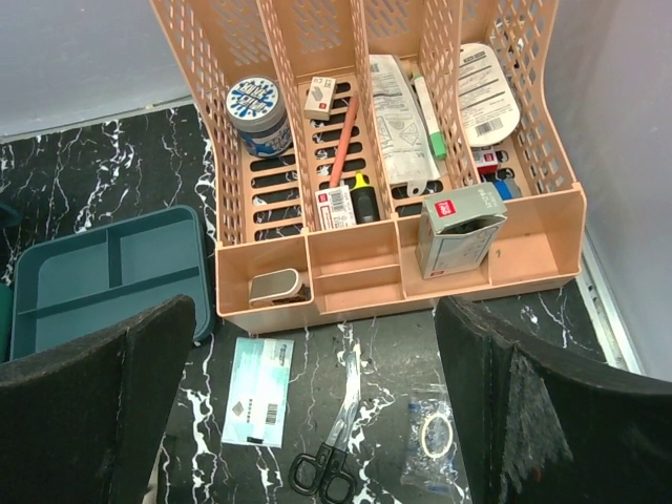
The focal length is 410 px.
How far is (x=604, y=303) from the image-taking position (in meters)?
0.421

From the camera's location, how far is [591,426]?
0.063 meters

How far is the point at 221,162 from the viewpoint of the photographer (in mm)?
419

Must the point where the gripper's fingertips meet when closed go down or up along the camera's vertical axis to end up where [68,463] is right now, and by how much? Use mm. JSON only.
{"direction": "down", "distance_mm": 22}

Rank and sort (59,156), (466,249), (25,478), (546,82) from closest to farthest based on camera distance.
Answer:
(25,478)
(466,249)
(546,82)
(59,156)

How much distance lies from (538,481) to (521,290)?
35.0cm

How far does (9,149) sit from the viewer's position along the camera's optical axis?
56.4 centimetres

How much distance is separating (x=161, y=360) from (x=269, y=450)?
12.31 inches

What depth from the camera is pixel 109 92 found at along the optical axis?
1.817ft

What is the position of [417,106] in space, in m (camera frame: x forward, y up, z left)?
(0.487, 0.177, -0.095)

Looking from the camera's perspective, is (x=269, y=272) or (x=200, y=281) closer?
(x=269, y=272)

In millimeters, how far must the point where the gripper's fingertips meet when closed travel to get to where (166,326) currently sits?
51

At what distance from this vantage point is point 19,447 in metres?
0.064

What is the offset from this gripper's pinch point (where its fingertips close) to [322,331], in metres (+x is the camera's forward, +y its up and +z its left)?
(0.275, -0.061, 0.006)

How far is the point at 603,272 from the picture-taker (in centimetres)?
43.5

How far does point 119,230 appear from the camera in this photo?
47.4 cm

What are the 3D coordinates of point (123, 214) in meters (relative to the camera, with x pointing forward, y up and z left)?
(0.504, 0.051, 0.262)

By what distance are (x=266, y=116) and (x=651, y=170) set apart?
36.4cm

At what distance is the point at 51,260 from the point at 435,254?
0.447 meters

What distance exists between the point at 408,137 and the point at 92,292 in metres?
0.400

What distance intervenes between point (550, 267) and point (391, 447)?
239 millimetres

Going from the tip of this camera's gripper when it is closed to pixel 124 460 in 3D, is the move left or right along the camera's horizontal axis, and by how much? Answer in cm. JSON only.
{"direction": "left", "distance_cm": 4.2}

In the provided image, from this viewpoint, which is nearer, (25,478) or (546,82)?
(25,478)

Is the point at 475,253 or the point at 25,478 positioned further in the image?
the point at 475,253

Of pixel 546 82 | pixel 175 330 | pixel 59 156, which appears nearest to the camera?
pixel 175 330

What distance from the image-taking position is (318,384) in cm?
40.6

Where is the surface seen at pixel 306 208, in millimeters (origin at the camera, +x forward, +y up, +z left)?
(397, 46, 29)
